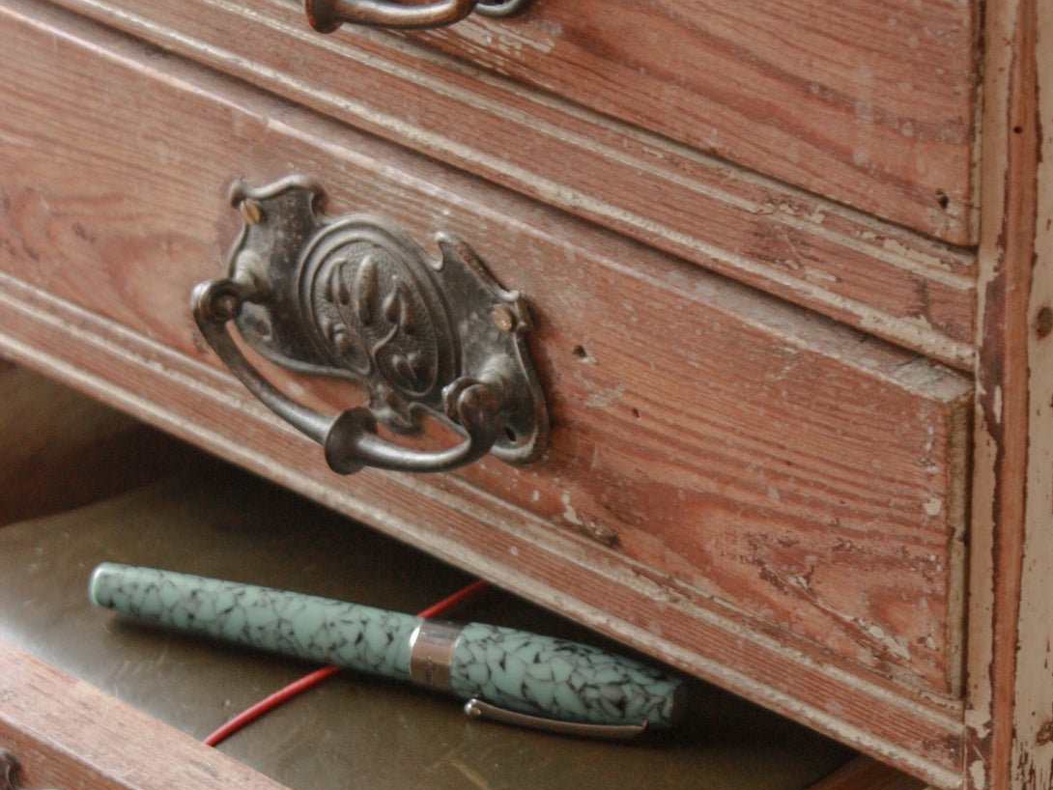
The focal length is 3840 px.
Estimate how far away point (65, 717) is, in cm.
83.8
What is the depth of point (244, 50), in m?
0.84
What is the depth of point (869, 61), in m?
0.71
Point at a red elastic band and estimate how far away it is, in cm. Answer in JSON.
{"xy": [325, 670], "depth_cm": 89.6}
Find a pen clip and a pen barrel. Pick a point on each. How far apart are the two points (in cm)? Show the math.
Pen clip: pixel (554, 722), depth ≈ 86.7 cm
Pen barrel: pixel (403, 647), depth ≈ 87.9 cm
Gap across the image ≈ 3.9 cm
Depth gap = 87.9 - 86.7 = 1.2 cm
Distance = √(gap across the image² + depth gap²) = √(3.9² + 1.2²) = 4.1 cm
